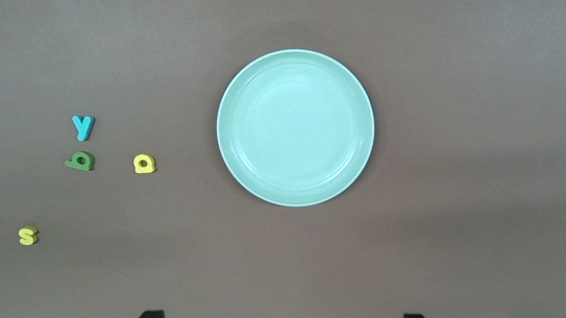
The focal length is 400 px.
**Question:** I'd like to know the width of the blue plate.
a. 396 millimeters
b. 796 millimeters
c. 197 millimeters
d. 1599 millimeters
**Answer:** c. 197 millimeters

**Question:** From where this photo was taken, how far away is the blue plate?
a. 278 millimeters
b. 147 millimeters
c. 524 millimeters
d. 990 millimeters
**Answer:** c. 524 millimeters

